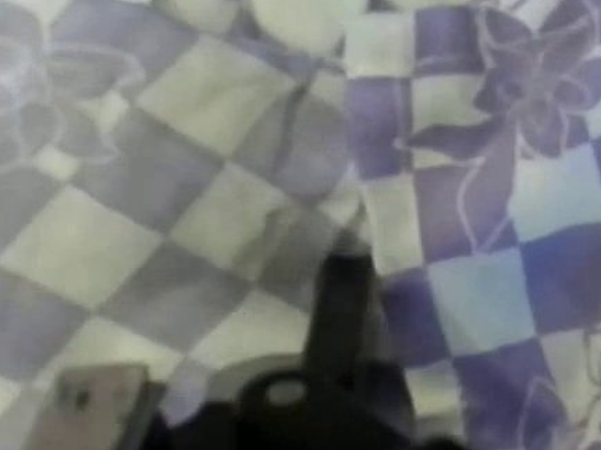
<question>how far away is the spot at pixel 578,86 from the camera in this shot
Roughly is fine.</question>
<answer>That's 15 centimeters.</answer>
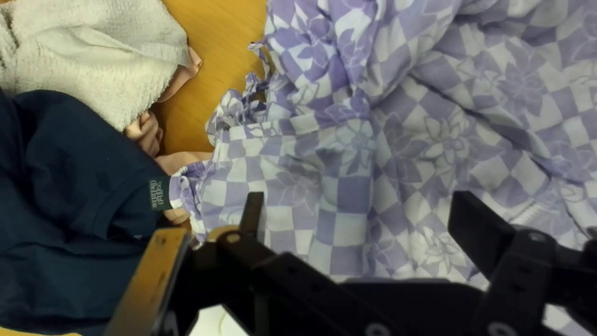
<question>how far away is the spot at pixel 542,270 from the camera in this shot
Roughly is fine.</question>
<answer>That's 8 centimeters.</answer>
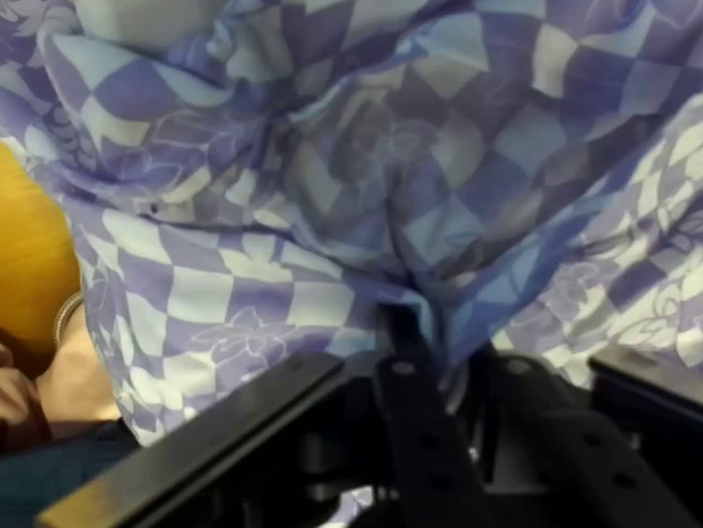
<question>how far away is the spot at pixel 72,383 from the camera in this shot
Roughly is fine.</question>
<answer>That's 32 centimeters.</answer>
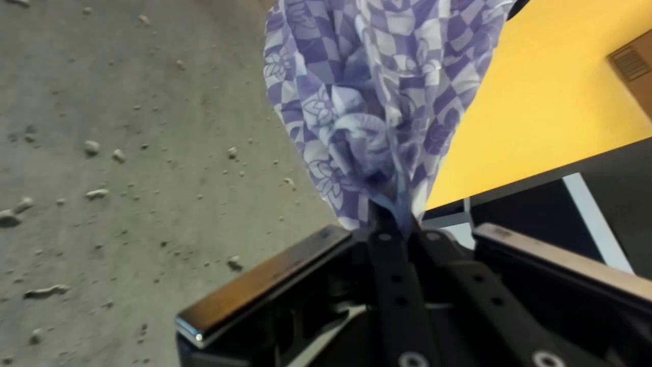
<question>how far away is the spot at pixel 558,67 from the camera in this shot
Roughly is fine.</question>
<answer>That's 79 centimeters.</answer>
